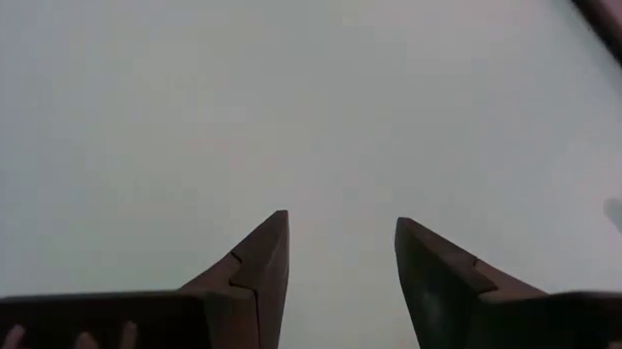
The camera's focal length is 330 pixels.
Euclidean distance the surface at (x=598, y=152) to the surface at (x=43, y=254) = 17.9in
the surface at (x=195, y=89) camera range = 8.2in
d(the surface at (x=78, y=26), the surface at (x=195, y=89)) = 3.0in
